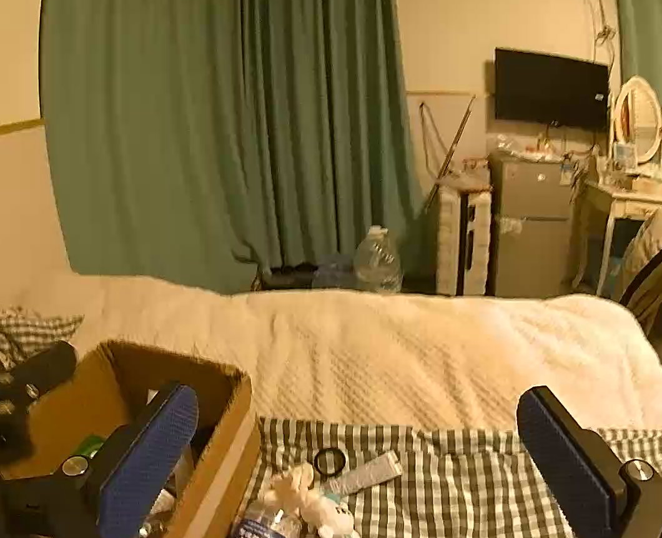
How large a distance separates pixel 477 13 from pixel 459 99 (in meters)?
0.566

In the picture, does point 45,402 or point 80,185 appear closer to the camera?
point 45,402

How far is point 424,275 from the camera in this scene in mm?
2353

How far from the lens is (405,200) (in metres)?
2.295

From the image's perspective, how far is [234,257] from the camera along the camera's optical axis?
2.093m

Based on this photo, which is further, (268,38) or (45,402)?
(268,38)

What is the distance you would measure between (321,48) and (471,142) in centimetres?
109.1

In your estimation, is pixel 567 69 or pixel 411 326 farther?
pixel 567 69

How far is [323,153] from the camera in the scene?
2362mm

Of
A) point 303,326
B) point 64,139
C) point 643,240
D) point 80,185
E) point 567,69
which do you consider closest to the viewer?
point 303,326

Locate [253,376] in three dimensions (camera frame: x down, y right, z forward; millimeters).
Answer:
(164, -121, 570)

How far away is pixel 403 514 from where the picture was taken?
36.9 cm

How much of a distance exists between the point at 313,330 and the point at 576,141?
2134 mm

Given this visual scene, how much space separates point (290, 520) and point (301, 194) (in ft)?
7.478

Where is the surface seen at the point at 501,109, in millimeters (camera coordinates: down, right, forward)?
(-929, 968, 1928)

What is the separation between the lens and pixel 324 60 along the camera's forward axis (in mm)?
2143

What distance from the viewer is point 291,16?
2.051 metres

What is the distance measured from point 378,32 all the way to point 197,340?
81.29 inches

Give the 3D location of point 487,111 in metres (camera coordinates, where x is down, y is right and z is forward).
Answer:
(-0.928, 0.901, 1.990)

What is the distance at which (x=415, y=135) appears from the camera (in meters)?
2.163

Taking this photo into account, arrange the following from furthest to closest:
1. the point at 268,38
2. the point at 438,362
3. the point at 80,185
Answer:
the point at 268,38, the point at 80,185, the point at 438,362

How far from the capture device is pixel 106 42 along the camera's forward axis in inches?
40.54

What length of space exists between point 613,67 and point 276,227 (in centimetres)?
246.5
